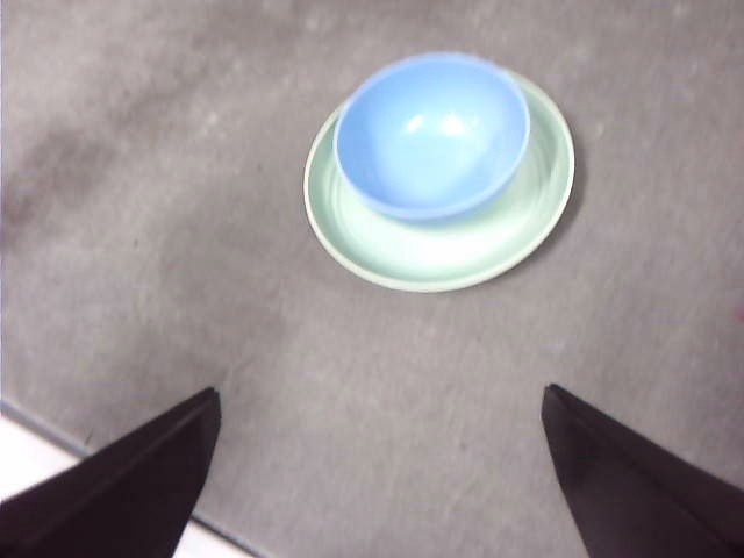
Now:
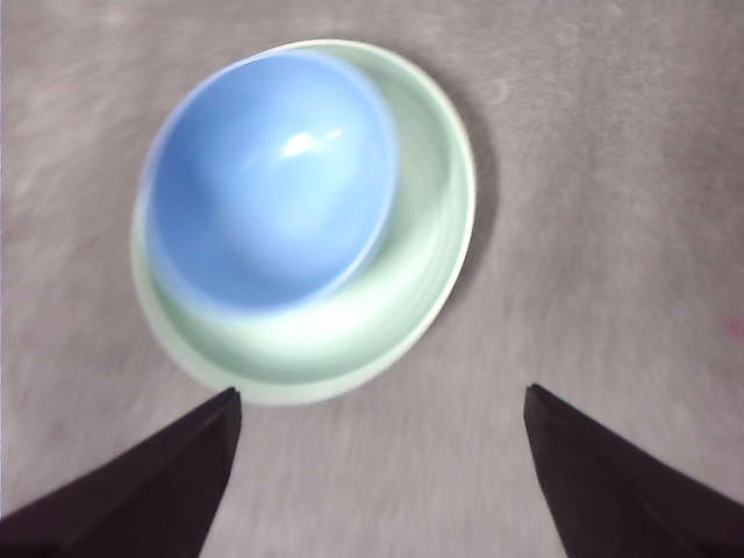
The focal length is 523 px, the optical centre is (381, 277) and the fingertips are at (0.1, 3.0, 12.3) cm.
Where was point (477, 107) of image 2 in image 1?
[579, 136]
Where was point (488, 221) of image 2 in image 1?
[573, 212]
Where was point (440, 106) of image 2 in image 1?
[558, 121]
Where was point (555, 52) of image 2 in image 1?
[641, 113]
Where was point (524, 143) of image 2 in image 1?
[609, 165]
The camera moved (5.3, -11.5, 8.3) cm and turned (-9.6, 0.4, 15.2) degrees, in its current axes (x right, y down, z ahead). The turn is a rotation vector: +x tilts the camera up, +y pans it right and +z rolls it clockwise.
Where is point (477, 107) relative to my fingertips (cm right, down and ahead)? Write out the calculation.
In image 1: (579, 136)
Lens distortion: small
With the camera's turn undone = (579, 136) rotated by (9.6, -0.4, -15.2) degrees = (530, -13)
Disparity in y = -13 - 107 = -120 px
Pixels from centre = -13 - 277 = -290 px
Depth = (focal length * move down - pixels from centre * move ahead) / disparity = (523 * (-11.5) - (-290) * 8.3) / (-120) = (-6014.5 - (-2407)) / (-120) = -3607.5 / (-120) = 30.1 cm
Right of the camera = (x - centre x) * depth / focal length = (477 - 381) * 30.1 / 523 = 5.5 cm
Down from the camera = (y - centre y) * depth / focal length = (107 - 277) * 30.1 / 523 = -9.8 cm
Offset = (right, down, depth) - fingertips = (5.5, -9.8, 30.1) - (0.1, 3.0, 12.3) = (5.4, -12.8, 17.8) cm
Would closing now pinch that exact spot? no
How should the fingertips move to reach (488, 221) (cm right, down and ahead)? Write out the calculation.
In image 1: (573, 212)
Lens distortion: small
With the camera's turn undone = (573, 212) rotated by (9.6, -0.4, -15.2) degrees = (541, 71)
Disparity in y = 71 - 221 = -150 px
Pixels from centre = 71 - 277 = -206 px
Depth = (focal length * move down - pixels from centre * move ahead) / disparity = (523 * (-11.5) - (-206) * 8.3) / (-150) = (-6014.5 - (-1709.8)) / (-150) = -4304.7 / (-150) = 28.7 cm
Right of the camera = (x - centre x) * depth / focal length = (488 - 381) * 28.7 / 523 = 5.9 cm
Down from the camera = (y - centre y) * depth / focal length = (221 - 277) * 28.7 / 523 = -3.1 cm
Offset = (right, down, depth) - fingertips = (5.9, -3.1, 28.7) - (0.1, 3.0, 12.3) = (5.8, -6.1, 16.4) cm
Would closing now pinch that exact spot? no
